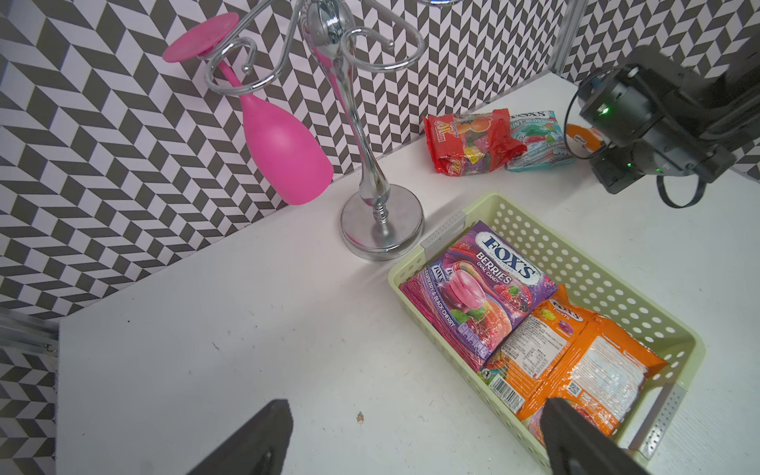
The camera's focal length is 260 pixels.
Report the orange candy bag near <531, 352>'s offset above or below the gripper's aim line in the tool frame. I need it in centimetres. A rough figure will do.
down 14cm

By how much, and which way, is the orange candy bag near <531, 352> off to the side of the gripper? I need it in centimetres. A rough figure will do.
right 14cm

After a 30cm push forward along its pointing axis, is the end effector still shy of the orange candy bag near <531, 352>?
no

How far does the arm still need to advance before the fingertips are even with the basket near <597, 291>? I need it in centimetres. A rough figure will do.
22cm

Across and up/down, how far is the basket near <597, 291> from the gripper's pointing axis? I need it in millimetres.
right 250mm / down 105mm

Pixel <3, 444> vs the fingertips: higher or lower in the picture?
lower

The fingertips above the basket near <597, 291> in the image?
no

